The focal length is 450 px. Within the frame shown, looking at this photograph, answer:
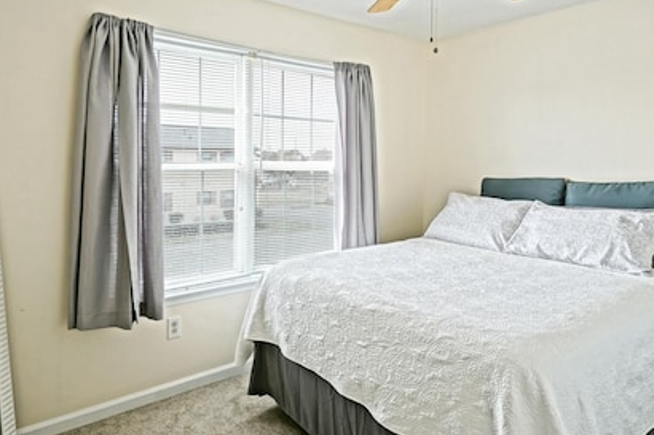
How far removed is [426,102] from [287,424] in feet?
9.31

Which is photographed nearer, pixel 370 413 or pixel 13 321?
pixel 370 413

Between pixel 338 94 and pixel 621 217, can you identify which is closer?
pixel 621 217

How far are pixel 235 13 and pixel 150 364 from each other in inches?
86.1

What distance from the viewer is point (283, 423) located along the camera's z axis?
250 cm

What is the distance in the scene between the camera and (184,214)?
2806mm

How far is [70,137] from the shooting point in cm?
229

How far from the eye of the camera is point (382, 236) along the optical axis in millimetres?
3825

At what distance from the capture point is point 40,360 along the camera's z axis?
2322 mm

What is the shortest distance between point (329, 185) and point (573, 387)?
7.58 ft

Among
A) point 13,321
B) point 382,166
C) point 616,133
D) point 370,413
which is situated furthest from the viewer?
point 382,166

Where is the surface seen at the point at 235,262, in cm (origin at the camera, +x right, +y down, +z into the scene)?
(-62, 29, 307)

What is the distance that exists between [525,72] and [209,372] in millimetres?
3030

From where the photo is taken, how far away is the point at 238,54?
9.41 feet

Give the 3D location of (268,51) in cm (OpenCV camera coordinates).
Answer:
(-40, -113, 297)

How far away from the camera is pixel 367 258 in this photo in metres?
2.63

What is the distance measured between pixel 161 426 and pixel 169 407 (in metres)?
0.18

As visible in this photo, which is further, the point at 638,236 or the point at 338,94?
the point at 338,94

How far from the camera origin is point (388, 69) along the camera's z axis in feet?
12.1

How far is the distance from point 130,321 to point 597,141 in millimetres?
3058

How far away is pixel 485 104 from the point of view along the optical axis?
3.58 metres

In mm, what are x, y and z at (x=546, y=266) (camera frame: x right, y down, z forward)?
(1175, 254, 2477)

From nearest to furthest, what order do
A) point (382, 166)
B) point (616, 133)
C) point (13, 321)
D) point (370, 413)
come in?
point (370, 413), point (13, 321), point (616, 133), point (382, 166)
